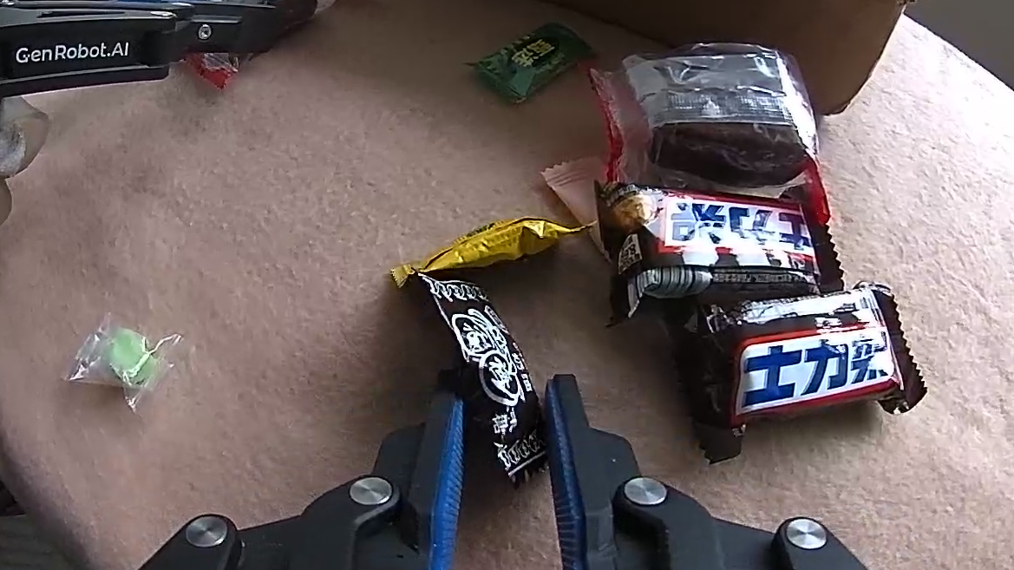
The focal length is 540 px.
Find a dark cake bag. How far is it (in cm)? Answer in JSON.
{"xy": [721, 114], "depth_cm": 13.1}
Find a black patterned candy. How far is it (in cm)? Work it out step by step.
Location: (494, 364)
Edges: (450, 279), (534, 469)
Apparent span = √((534 − 450)² + (469 − 279)²) = 208 px
Actual span ≈ 4.8 cm
Distance from the camera = focal length × actual span / apparent span = 540 × 4.8 / 208 = 12.5 cm
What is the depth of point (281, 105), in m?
0.18
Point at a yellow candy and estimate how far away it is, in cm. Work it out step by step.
Location: (494, 244)
Edges: (393, 268), (568, 226)
Apparent span = √((568 − 393)² + (268 − 226)²) = 180 px
Actual span ≈ 4.9 cm
Distance from the camera = focal length × actual span / apparent span = 540 × 4.9 / 180 = 14.7 cm
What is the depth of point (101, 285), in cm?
14.2
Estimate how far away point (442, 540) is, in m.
0.07
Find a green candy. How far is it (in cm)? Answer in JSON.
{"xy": [533, 56], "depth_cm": 18.4}
